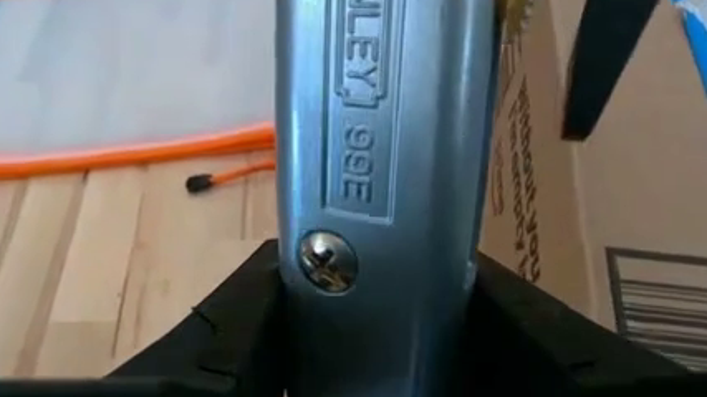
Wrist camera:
Report the depth value at the point at (552, 81).
Options: 11.8 cm | 24.8 cm
24.8 cm

Would you say the silver utility knife near (376, 121) lies more than 5.4 cm from where the camera is?
Options: Yes | No
Yes

Which one's further back, the point at (12, 0) or the point at (384, 210)?
Options: the point at (12, 0) | the point at (384, 210)
the point at (12, 0)

Give me the direct distance from the silver utility knife near (376, 121) to the point at (37, 272).
Options: 24.6 cm | 52.2 cm | 35.8 cm | 76.2 cm
35.8 cm

If I drew a straight line from the point at (384, 210) to the point at (151, 301), how long would it be?
Options: 53.9 cm | 17.5 cm | 30.7 cm | 94.7 cm
30.7 cm

